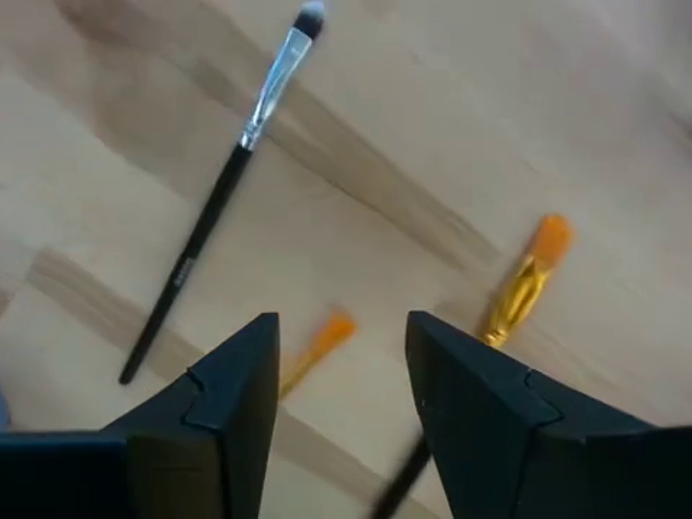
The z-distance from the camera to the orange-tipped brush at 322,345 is 7.2in.
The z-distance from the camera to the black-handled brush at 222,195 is 6.5in.
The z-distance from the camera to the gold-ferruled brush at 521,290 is 7.0in.
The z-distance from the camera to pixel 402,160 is 6.6in.
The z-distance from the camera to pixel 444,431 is 3.4in.
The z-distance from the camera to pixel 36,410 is 7.3in.
